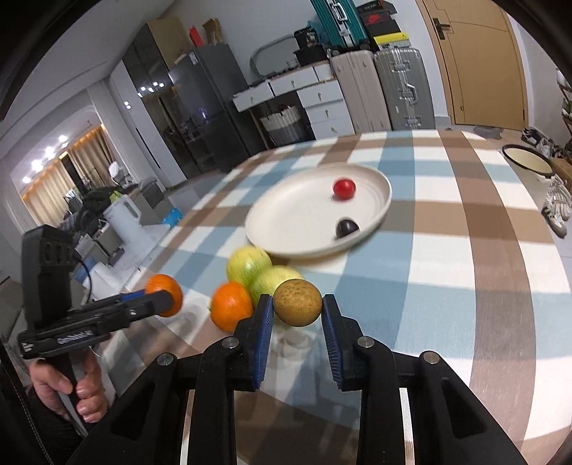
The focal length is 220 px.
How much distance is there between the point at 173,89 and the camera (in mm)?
1722

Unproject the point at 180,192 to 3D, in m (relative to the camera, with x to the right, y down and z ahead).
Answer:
(-1.687, -0.814, 2.817)

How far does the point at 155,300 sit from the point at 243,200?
307mm

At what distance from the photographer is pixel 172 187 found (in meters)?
3.035

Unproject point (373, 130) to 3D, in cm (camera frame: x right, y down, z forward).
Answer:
(59.8, -91.6, 146.0)

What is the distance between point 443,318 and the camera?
0.459 feet

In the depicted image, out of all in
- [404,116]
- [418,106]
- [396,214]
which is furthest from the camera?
[404,116]

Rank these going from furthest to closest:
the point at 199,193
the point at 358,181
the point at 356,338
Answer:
the point at 199,193, the point at 358,181, the point at 356,338

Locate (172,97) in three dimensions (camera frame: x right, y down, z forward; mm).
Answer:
(-1439, -1755, 1804)

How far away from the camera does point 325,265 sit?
0.228m

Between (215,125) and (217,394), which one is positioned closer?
(217,394)

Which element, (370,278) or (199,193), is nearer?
(370,278)

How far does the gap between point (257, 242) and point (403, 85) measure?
1580 millimetres

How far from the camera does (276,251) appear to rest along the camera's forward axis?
0.229m

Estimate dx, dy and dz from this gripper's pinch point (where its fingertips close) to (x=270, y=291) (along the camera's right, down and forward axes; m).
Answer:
(-0.022, -0.002, 0.040)

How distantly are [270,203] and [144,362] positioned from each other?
302 mm

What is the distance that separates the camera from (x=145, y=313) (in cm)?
14.7

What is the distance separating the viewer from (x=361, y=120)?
1.435m

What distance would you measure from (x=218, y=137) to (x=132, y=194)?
1217 millimetres

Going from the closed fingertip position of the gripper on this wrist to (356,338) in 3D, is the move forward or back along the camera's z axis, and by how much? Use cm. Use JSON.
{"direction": "back", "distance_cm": 5.0}

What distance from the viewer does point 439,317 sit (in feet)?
0.466

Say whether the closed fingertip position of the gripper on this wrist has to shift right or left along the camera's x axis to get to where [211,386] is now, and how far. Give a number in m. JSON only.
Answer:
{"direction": "left", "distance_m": 0.027}

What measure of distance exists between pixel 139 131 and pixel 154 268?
3.353 m

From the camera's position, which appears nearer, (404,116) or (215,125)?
(404,116)

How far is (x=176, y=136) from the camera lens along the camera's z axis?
2.252 m

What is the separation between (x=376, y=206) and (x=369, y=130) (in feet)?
5.146

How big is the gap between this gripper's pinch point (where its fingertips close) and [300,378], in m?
0.069
